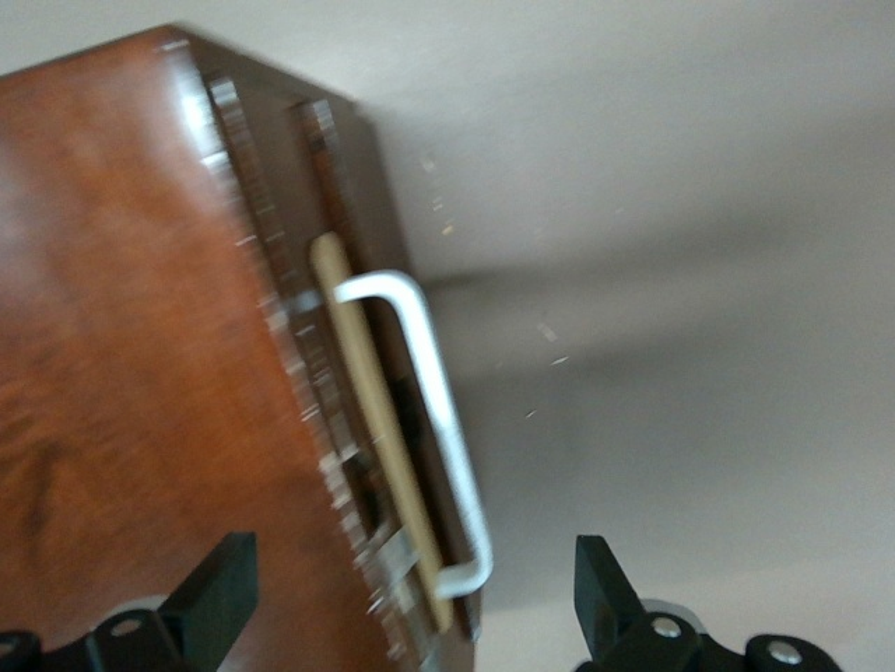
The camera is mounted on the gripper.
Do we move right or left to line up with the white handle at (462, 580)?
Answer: right
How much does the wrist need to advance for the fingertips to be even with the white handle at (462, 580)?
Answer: about 81 millimetres
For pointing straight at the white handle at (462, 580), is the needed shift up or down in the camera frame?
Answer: down
